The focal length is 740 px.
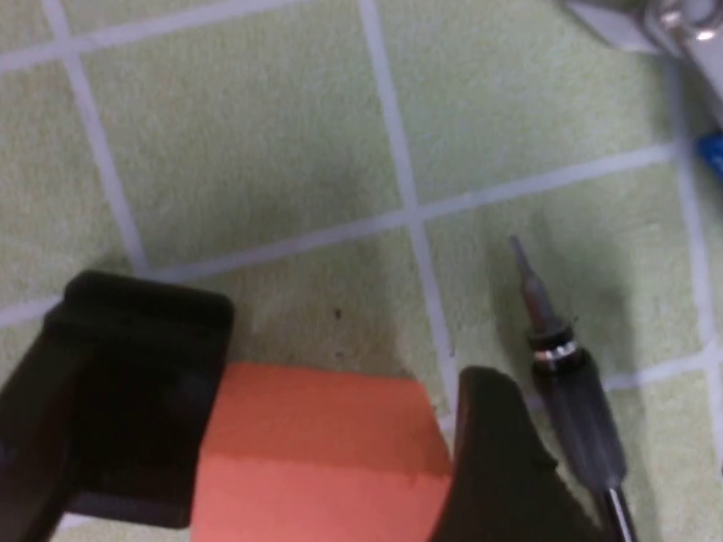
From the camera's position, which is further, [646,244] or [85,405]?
[646,244]

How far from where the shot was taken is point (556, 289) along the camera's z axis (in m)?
0.133

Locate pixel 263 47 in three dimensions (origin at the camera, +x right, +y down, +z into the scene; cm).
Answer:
(-1.6, -3.6, 12.1)

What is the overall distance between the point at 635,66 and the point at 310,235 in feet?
0.201

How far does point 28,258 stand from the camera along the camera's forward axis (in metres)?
0.126

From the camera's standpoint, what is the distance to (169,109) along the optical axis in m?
0.122

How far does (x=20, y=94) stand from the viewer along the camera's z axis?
0.395 feet

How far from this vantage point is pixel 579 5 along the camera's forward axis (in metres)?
0.122

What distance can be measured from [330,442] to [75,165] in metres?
0.062

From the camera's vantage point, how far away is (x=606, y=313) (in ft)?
0.441

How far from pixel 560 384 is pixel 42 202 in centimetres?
9.2

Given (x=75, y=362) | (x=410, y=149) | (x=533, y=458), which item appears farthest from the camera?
(x=410, y=149)

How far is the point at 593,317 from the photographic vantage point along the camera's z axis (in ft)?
0.441

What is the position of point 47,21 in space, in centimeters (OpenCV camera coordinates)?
(-5.0, -4.0, 11.8)

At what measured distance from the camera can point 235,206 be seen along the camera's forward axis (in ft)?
0.412

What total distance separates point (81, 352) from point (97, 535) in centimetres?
4.8

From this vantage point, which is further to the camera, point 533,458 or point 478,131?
point 478,131

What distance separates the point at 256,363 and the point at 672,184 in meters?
0.079

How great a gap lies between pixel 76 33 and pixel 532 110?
7.5 centimetres

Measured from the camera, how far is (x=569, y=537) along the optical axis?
0.066 meters

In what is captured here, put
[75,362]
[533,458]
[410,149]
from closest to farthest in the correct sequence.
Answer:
[533,458] → [75,362] → [410,149]

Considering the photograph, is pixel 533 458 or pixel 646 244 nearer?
pixel 533 458

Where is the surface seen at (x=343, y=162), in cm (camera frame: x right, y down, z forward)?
(-0.3, -1.8, 12.5)
